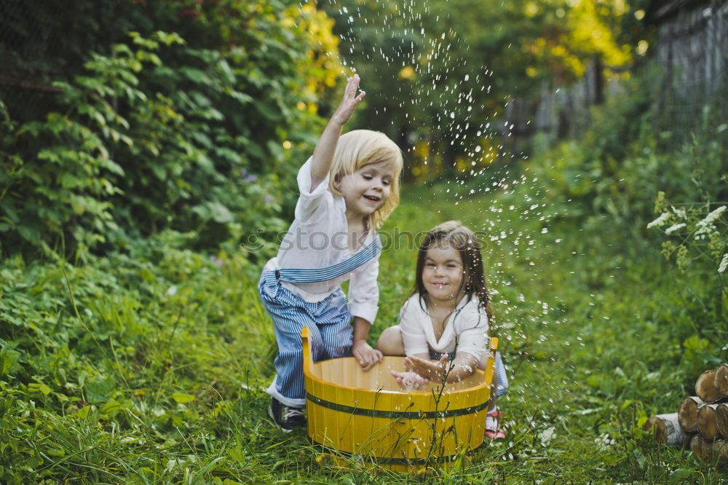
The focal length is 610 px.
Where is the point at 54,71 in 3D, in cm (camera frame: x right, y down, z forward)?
(-179, -99, 354)

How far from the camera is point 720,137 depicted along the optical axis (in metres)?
4.55

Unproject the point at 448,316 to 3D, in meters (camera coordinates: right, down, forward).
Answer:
(0.34, 0.30, 2.47)

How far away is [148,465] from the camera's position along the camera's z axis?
194cm

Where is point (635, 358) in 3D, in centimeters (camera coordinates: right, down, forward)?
(134, 58, 305)

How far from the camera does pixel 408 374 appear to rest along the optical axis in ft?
7.48

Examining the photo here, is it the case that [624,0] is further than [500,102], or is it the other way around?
[500,102]

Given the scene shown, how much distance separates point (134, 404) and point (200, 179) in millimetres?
2398

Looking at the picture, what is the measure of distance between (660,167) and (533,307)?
197cm

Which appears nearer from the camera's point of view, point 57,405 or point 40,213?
point 57,405

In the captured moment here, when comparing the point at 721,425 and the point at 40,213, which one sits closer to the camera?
the point at 721,425

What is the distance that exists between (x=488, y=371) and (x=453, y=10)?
1791 cm

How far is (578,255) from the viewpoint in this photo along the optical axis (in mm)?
5301

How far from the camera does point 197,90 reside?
4.43 meters

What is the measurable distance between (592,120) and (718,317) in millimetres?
6270

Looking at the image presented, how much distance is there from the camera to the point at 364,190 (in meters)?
2.38

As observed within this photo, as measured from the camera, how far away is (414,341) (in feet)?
8.12

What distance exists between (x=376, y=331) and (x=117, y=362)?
1.18m

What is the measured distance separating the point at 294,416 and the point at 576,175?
531 cm

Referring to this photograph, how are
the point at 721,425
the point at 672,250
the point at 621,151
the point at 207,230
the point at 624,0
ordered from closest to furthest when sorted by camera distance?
the point at 721,425 < the point at 672,250 < the point at 207,230 < the point at 621,151 < the point at 624,0

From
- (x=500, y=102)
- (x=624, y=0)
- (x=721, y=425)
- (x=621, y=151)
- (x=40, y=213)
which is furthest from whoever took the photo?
(x=500, y=102)

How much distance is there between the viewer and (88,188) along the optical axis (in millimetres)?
3777

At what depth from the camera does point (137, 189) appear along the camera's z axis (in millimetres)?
4172
